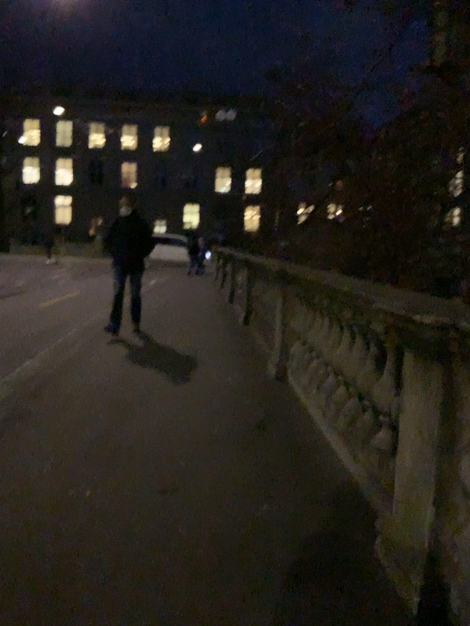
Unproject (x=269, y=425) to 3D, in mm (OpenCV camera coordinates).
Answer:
(250, 849, 3730)

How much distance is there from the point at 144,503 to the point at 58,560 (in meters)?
0.54

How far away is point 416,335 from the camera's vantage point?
179 centimetres

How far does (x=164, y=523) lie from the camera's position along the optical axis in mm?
2467

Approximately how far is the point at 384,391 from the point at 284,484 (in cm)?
78

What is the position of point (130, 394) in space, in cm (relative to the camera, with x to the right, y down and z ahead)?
(-90, 76, 453)

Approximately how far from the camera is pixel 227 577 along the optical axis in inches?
81.6

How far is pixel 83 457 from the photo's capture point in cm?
323

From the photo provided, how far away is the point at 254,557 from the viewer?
2205mm

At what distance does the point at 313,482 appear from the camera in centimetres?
289

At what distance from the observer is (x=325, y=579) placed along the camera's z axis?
2.05 m

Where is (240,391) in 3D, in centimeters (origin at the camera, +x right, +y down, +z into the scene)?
(5, 75, 460)

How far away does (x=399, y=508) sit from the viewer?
203cm

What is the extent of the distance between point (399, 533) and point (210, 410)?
223 centimetres

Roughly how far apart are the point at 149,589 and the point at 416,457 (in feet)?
3.66

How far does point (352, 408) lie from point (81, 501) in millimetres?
1570

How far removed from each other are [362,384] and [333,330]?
66 centimetres

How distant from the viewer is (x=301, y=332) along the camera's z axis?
168 inches
